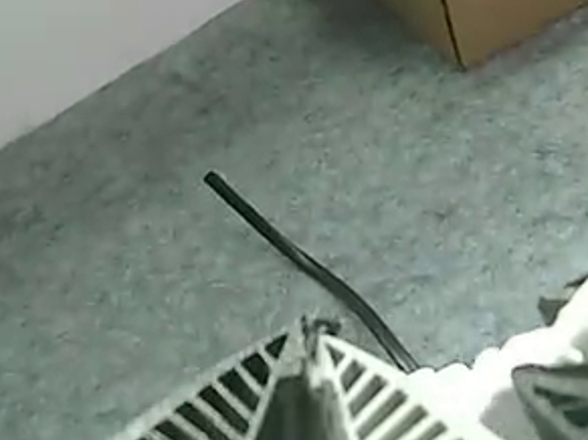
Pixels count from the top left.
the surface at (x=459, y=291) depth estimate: 32 cm
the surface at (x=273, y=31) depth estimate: 47 cm
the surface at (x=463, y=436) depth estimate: 9 cm
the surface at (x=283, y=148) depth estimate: 40 cm
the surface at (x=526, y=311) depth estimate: 30 cm
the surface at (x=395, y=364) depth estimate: 30 cm
